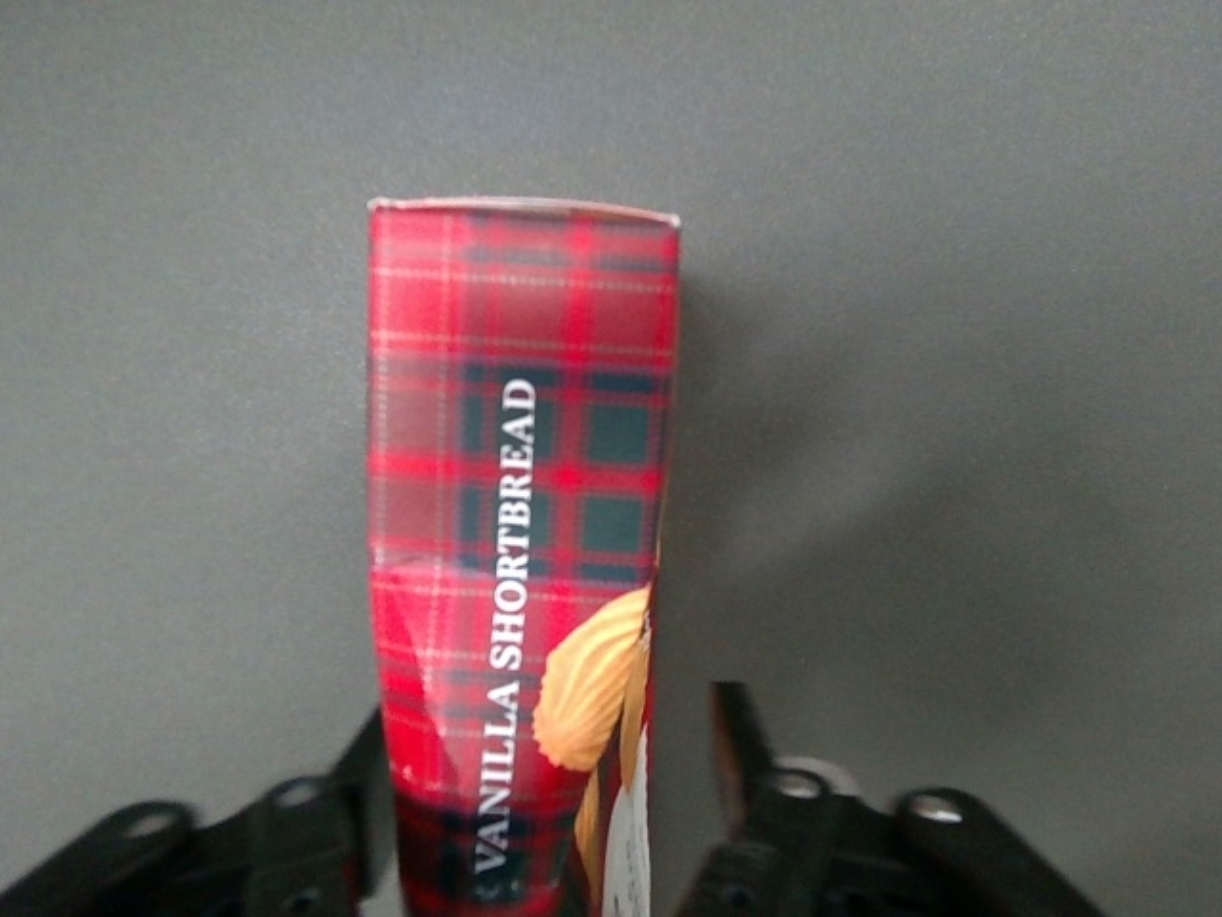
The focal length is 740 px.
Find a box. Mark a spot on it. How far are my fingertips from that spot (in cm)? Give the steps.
Where the fingertips would meet: pixel (561, 705), depth ≈ 16.3 cm
Box: pixel (524, 316), depth ≈ 9.2 cm
Ahead = object depth - fingertip depth = 9.2 - 16.3 = -7.1 cm
Right of the fingertips ≈ 0.1 cm
Down from the fingertips ≈ -7.1 cm
Distance = √(ahead² + right² + down²) = √((-7.1)² + 0.1² + (-7.1)²) = 10.0 cm
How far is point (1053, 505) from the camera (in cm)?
18.2
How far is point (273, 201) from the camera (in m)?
0.179
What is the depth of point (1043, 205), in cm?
17.1
